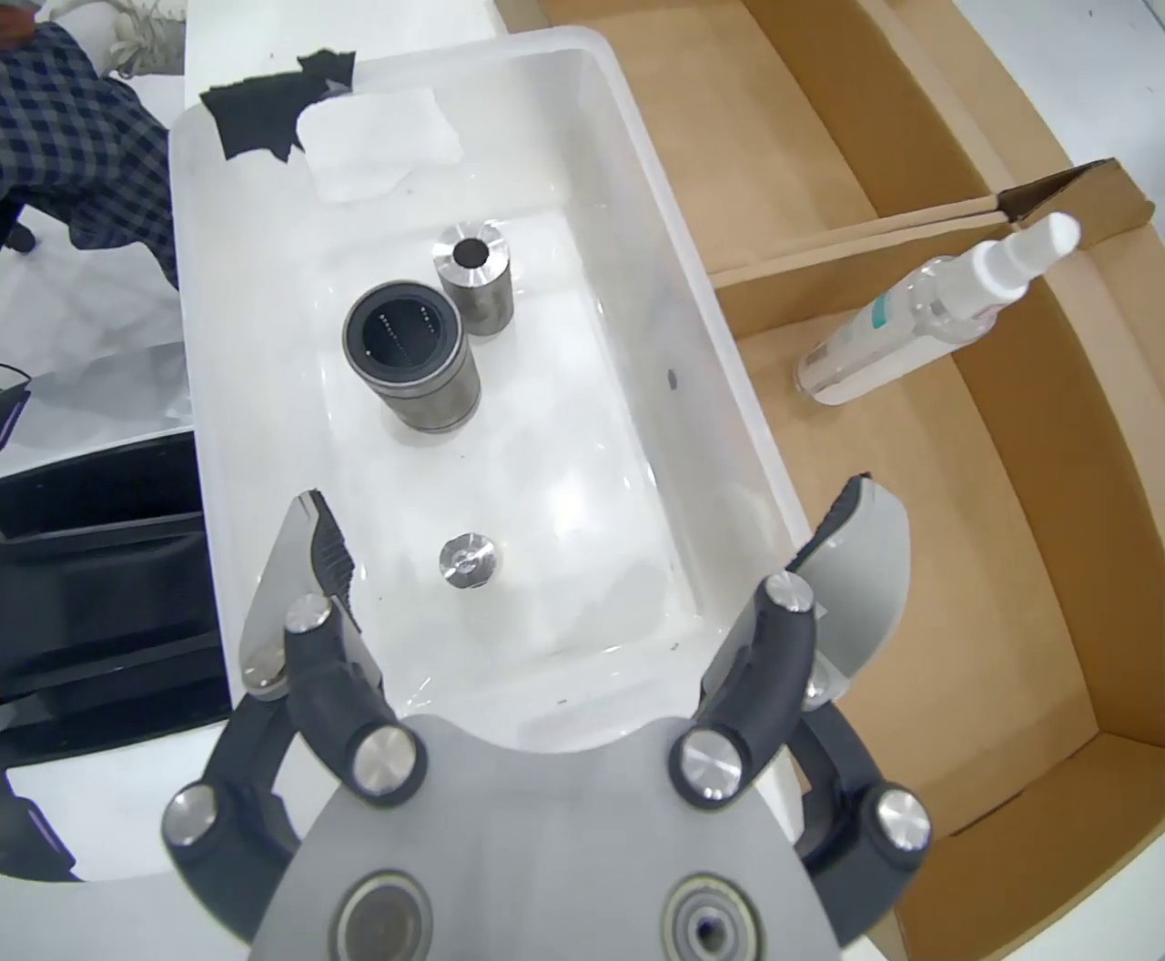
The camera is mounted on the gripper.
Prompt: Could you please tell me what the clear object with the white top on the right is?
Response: It is a clear spray bottle with a white top.

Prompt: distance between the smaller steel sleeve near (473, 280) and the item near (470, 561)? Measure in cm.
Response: It's about 13.5 centimeters.

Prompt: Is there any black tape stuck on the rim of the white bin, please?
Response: Yes, there is.

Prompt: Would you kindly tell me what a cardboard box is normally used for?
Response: It is normally used for storing or shipping things.

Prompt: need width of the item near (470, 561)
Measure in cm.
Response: Roughly 2.5 centimeters.

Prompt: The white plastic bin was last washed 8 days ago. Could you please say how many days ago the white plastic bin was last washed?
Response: It was last washed 8 days ago.

